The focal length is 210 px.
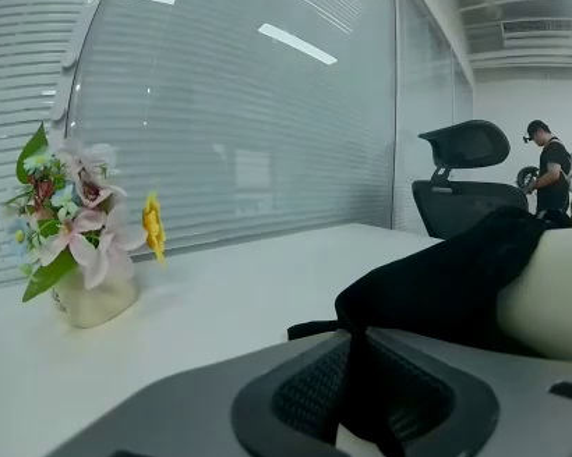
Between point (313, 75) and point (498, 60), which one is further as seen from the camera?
point (498, 60)

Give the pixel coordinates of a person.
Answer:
(551, 176)

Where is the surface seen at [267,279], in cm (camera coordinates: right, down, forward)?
(-3.1, 7.9, 33.6)

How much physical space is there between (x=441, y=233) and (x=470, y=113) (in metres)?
2.452

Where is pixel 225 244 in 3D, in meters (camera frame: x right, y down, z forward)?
(-0.144, 0.038, 0.515)

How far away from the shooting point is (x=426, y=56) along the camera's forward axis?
938 mm

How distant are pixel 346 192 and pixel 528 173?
1.342 m

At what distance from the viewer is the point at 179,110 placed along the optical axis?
41.8 centimetres

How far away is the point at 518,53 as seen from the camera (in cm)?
98.8

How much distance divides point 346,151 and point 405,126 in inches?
18.75

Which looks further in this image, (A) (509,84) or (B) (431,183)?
(A) (509,84)

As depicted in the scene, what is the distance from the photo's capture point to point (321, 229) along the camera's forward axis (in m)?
0.679

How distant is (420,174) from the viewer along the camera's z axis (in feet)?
3.372

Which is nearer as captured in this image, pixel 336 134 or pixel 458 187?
pixel 458 187

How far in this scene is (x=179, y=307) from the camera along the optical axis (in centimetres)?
26.0

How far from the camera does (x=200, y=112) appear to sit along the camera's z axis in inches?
17.38

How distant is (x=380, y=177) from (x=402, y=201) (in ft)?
0.754

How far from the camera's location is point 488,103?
5.458 ft
